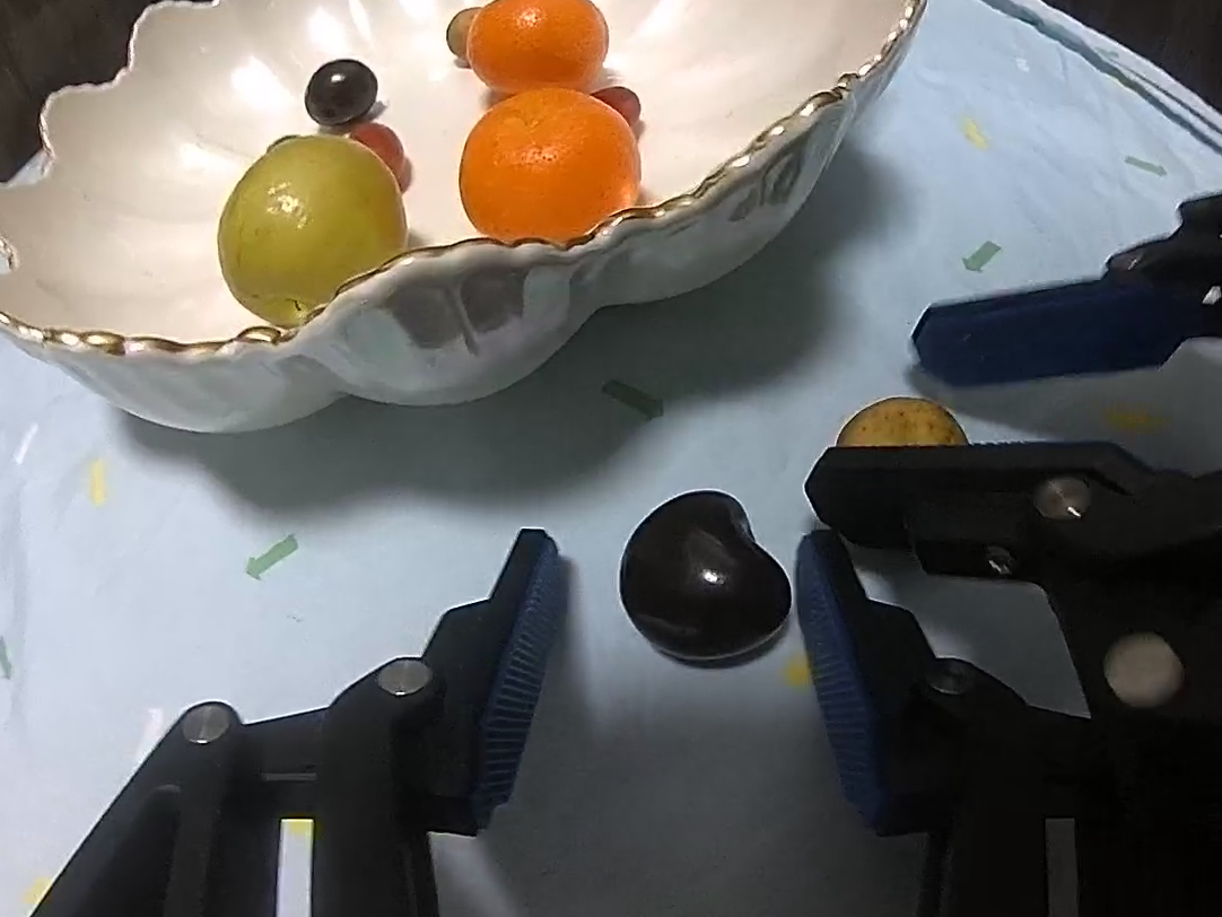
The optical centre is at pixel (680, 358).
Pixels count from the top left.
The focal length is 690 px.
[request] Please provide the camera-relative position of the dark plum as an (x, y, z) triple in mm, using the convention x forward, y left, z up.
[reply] (105, -5, -35)
